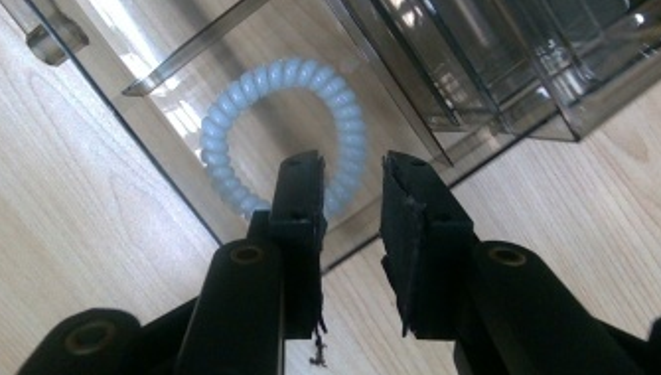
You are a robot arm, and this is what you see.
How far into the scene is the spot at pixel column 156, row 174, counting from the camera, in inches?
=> 7.9 in.
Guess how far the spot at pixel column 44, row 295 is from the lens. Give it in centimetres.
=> 20.3 cm.
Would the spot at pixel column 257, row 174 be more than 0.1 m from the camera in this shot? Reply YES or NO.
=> YES.
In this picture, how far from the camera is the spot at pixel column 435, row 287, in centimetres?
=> 7.8 cm.
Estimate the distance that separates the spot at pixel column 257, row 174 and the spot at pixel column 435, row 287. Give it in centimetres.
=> 14.1 cm.
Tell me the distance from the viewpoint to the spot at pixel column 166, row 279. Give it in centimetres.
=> 20.9 cm.
